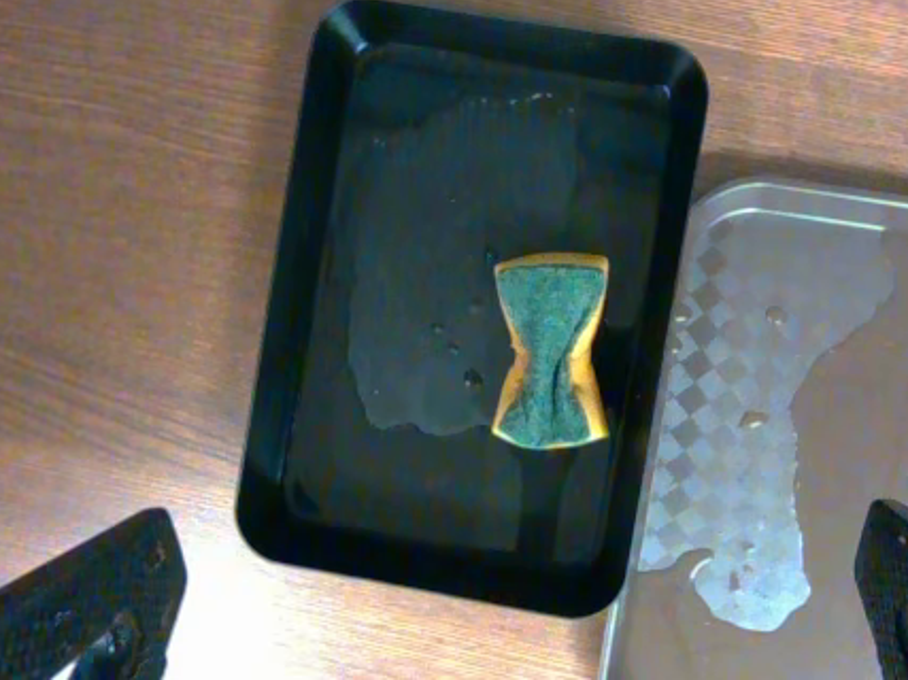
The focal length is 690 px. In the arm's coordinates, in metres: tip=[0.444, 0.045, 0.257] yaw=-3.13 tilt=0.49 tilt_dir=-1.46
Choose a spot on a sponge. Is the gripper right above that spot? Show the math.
Sponge: at (549, 349)
Going straight down, the gripper lands at: (547, 385)
Offset right in the image ≈ 0.001 m
Offset up in the image ≈ 0.017 m
Image right, in the arm's axes = (cos(yaw), sin(yaw)) = (cos(-3.13), sin(-3.13)) = (-1.000, -0.012)
Image up, in the arm's axes = (-sin(yaw), cos(yaw)) = (0.012, -1.000)
Move = offset right × image right + offset up × image up = 0.001 × (-1.000, -0.012) + 0.017 × (0.012, -1.000) = (-0.001, -0.017) m
Target = tip + move = (0.444, 0.045) + (-0.001, -0.017) = (0.443, 0.028) m
Distance to move = √((-0.001)² + (-0.017)²) = 0.017 m
Lined up (within 0.02 m)? 0.017 < 0.02, so yes
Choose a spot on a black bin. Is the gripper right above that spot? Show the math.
Black bin: at (300, 343)
Going straight down, the gripper lands at: (547, 385)
Offset right in the image ≈ -0.128 m
Offset up in the image ≈ 0.017 m
Image right, in the arm's axes = (cos(yaw), sin(yaw)) = (cos(-3.13), sin(-3.13)) = (-1.000, -0.012)
Image up, in the arm's axes = (-sin(yaw), cos(yaw)) = (0.012, -1.000)
Move = offset right × image right + offset up × image up = -0.128 × (-1.000, -0.012) + 0.017 × (0.012, -1.000) = (0.128, -0.015) m
Target = tip + move = (0.444, 0.045) + (0.128, -0.015) = (0.572, 0.030) m
Distance to move = √(0.128² + (-0.015)²) = 0.129 m
Lined up (within 0.02 m)? 0.129 ≥ 0.02, so no
